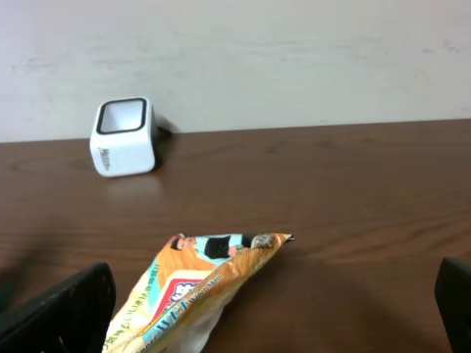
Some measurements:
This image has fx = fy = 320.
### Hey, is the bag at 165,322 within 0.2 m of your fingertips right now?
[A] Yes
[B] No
[A]

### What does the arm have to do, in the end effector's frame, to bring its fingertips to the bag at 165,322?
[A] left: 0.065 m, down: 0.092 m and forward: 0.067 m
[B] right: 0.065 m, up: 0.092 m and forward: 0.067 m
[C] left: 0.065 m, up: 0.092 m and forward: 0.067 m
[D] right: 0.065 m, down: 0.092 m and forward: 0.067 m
[A]

